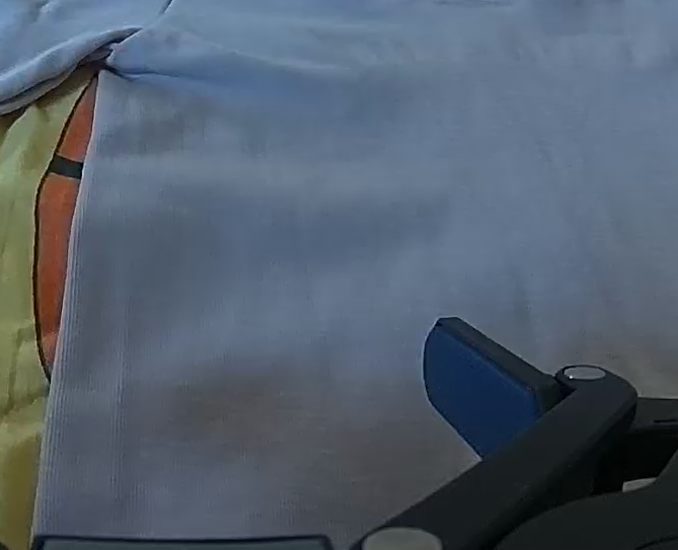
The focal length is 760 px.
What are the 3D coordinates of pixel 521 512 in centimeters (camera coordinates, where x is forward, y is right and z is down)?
(7.5, 1.9, 2.5)

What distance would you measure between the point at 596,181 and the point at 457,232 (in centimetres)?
5.8

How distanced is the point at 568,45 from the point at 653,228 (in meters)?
0.099

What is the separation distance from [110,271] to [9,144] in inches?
2.72

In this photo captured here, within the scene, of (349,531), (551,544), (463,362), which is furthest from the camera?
(349,531)

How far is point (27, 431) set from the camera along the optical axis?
17.9cm

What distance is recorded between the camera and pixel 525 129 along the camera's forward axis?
26.2 centimetres

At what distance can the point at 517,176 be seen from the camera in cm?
24.7

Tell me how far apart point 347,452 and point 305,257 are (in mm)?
61

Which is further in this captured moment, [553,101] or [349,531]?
[553,101]

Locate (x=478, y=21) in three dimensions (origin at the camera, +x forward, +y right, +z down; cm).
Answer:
(29.8, 6.0, -10.1)

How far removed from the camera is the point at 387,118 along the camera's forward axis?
0.848 ft

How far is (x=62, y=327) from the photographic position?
195 millimetres

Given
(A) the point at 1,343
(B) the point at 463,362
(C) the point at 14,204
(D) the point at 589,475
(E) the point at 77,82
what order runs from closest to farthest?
(D) the point at 589,475
(B) the point at 463,362
(A) the point at 1,343
(C) the point at 14,204
(E) the point at 77,82

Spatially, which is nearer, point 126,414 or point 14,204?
point 126,414

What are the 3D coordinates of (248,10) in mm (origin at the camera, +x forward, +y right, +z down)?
(283, -34, -103)

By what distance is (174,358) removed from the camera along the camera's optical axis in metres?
0.195

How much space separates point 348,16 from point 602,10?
0.399 feet

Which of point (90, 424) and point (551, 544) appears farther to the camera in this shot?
point (90, 424)

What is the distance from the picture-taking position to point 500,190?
0.242m

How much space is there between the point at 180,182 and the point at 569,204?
12.5 centimetres

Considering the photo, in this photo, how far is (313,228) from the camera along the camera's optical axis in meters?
0.226

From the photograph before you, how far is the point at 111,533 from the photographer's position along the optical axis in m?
0.165
